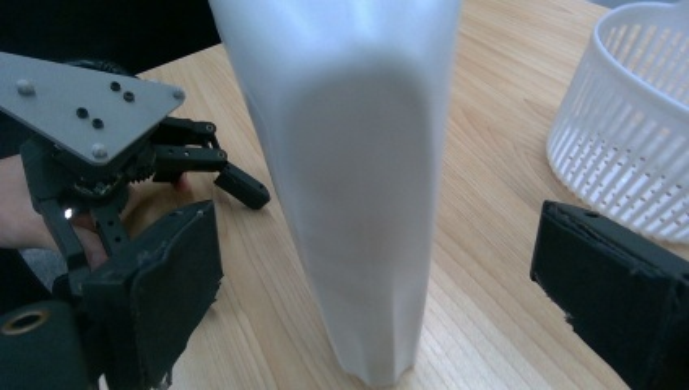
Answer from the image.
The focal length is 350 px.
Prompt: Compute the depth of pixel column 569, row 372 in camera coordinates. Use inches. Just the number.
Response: 7

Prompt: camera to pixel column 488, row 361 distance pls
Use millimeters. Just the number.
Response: 189

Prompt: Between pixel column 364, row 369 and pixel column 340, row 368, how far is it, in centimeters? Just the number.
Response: 3

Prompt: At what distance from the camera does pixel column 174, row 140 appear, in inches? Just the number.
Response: 10

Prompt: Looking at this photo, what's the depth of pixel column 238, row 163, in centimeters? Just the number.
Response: 31

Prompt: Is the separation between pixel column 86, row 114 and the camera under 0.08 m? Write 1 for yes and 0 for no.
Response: 0

